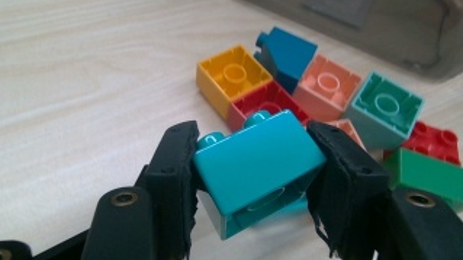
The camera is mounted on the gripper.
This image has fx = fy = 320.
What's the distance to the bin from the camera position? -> 26.2 centimeters
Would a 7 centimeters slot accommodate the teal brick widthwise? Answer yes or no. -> Yes
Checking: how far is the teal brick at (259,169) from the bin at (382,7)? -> 24.0 centimeters
